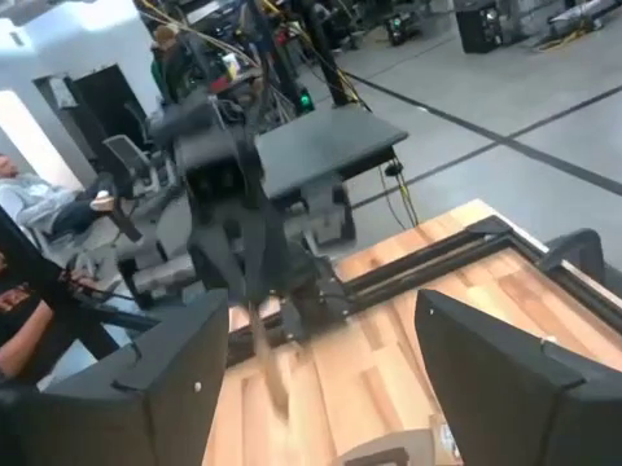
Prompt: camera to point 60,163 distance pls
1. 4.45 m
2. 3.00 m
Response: 1

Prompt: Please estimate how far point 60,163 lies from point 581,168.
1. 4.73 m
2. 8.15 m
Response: 1

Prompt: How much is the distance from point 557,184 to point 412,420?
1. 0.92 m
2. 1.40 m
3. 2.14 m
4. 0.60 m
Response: 3

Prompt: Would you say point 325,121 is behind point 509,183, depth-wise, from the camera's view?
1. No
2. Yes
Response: 1

